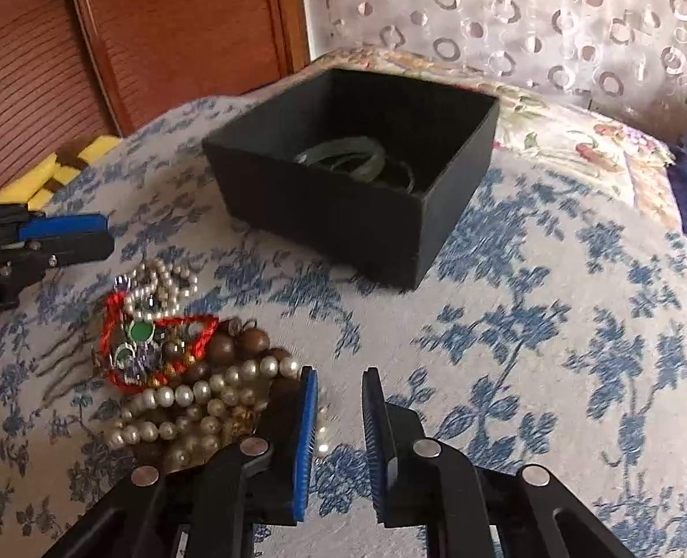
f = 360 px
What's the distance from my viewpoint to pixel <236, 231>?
0.204 metres or so.

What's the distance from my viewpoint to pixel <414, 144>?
0.231 metres or so.

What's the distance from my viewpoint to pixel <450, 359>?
0.141 metres or so.

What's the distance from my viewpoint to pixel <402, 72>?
1.115 metres or so.

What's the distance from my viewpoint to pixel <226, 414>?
0.123 metres or so.

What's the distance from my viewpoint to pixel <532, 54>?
1.395 metres or so.

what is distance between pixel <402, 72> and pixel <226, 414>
Estimated: 1.298 metres.

